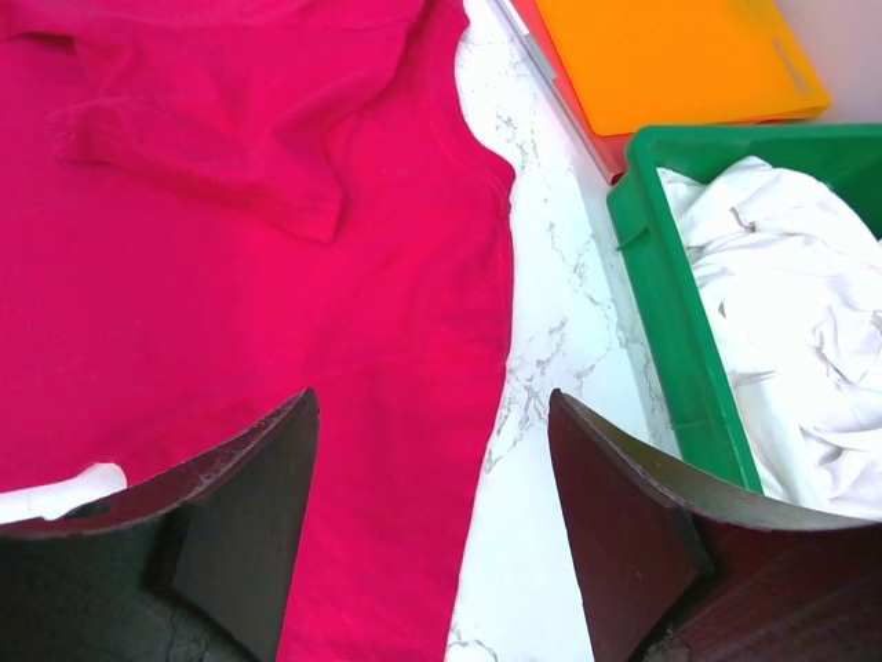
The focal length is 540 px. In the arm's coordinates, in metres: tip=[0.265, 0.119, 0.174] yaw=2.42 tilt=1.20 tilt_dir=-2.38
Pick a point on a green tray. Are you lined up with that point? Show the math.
Green tray: pixel (844, 155)
Going straight down, the gripper lands at: (375, 462)
Gap right in the image ≈ 0.345 m
Gap up in the image ≈ 0.227 m
Image right, in the arm's axes = (cos(yaw), sin(yaw)) = (cos(2.42), sin(2.42)) = (-0.751, 0.661)
Image up, in the arm's axes = (-sin(yaw), cos(yaw)) = (-0.661, -0.751)
Move = gap right × image right + gap up × image up = 0.345 × (-0.751, 0.661) + 0.227 × (-0.661, -0.751) = (-0.409, 0.058) m
Target = tip + move = (0.265, 0.119) + (-0.409, 0.058) = (-0.144, 0.177) m
Distance to move = √((-0.409)² + 0.058²) = 0.413 m
Lined up (within 0.02 m)? 0.413 ≥ 0.02, so no
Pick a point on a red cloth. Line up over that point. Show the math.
Red cloth: pixel (163, 316)
Going straight down, the gripper lands at: (375, 462)
Gap right in the image ≈ -0.118 m
Gap up in the image ≈ 0.076 m
Image right, in the arm's axes = (cos(yaw), sin(yaw)) = (cos(2.42), sin(2.42)) = (-0.751, 0.661)
Image up, in the arm's axes = (-sin(yaw), cos(yaw)) = (-0.661, -0.751)
Move = gap right × image right + gap up × image up = -0.118 × (-0.751, 0.661) + 0.076 × (-0.661, -0.751) = (0.038, -0.135) m
Target = tip + move = (0.265, 0.119) + (0.038, -0.135) = (0.303, -0.016) m
Distance to move = √(0.038² + (-0.135)²) = 0.140 m
Lined up before the move (within 0.02 m)? 0.140 ≥ 0.02, so no
